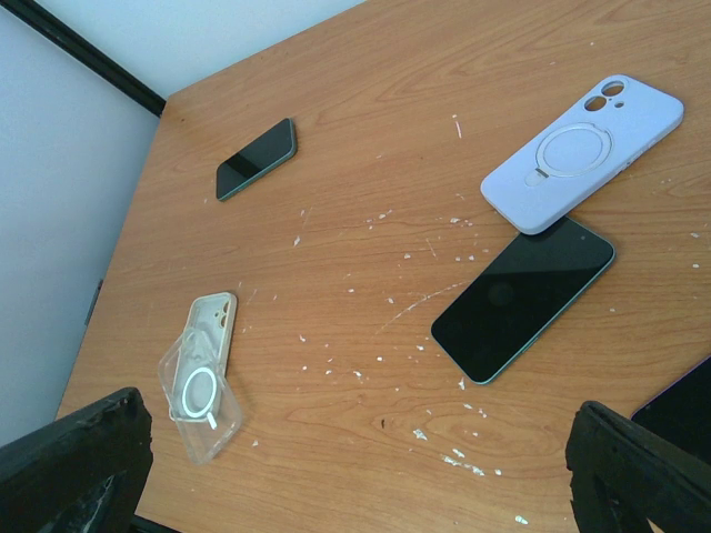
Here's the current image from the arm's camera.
1. what is distance of point (470,398) to the camera
Measure in cm.
34.1 centimeters.
2. Depth reading at point (369,77)? Measure in cm.
55.4 centimeters.
3. Work out how far point (229,251) is from the camera's viewpoint. Measure in cm.
57.3 centimeters.
4. How far does point (51,153) sit from point (470,398)? Measure in cm.
79.7 centimeters.
5. I need to know which of point (648,108) and point (51,153) is farther from the camera.
Point (51,153).
6. Distance of point (366,399) from the lens? Measure in cm.
38.9 centimeters.
7. How far away from the viewer does point (350,479) sit? Measure in cm.
36.8 centimeters.
